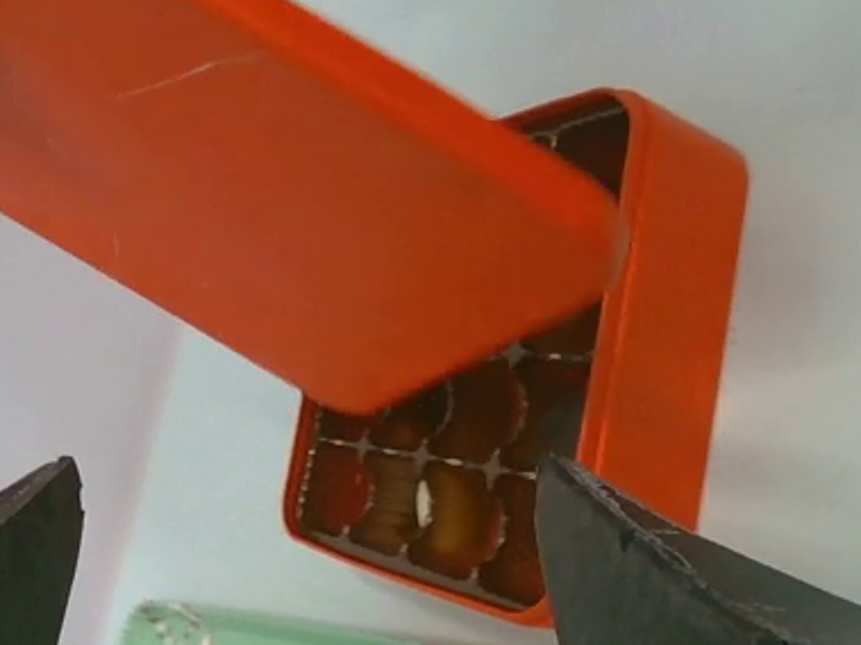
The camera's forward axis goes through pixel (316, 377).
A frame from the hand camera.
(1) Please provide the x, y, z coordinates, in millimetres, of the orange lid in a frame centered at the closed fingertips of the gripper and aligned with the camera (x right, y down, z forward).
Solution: (-20, -73, 73)
